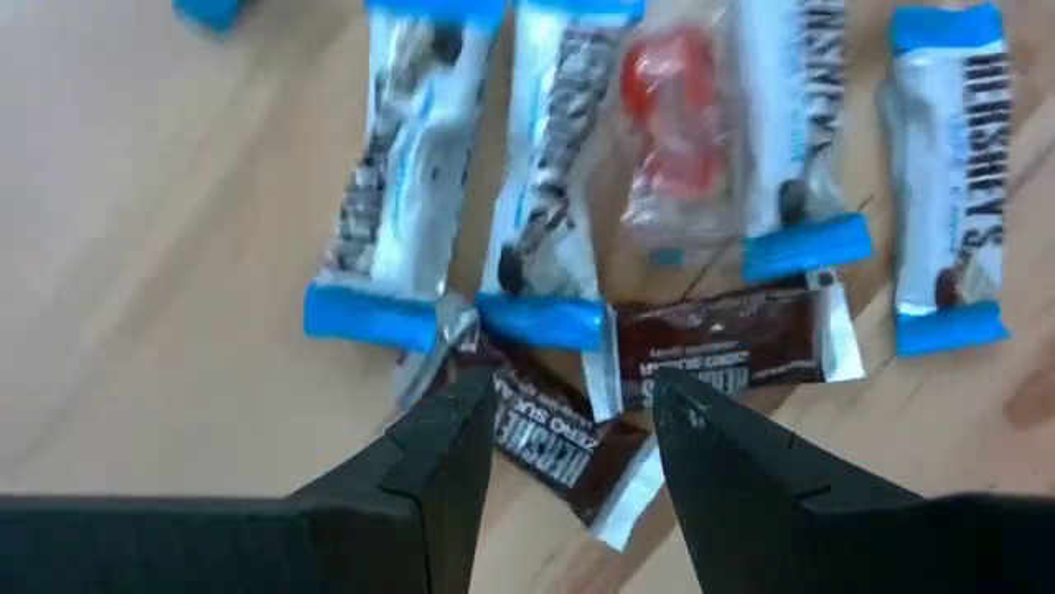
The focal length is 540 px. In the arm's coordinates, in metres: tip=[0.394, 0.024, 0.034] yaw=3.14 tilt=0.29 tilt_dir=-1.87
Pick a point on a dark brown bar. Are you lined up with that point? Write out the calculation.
Dark brown bar: at (553, 449)
Going straight down, the gripper lands at: (559, 366)
Offset right in the image ≈ -0.003 m
Offset up in the image ≈ -0.021 m
Image right, in the arm's axes = (cos(yaw), sin(yaw)) = (cos(3.14), sin(3.14)) = (-1.000, 0.002)
Image up, in the arm's axes = (-sin(yaw), cos(yaw)) = (-0.002, -1.000)
Move = offset right · image right + offset up · image up = -0.003 · (-1.000, 0.002) + (-0.021) · (-0.002, -1.000) = (0.003, 0.021) m
Goal = tip + move = (0.394, 0.024) + (0.003, 0.021) = (0.397, 0.045) m
Length of the move = √(0.003² + 0.021²) = 0.021 m
Lined up (within 0.02 m)? 0.021 ≥ 0.02, so no
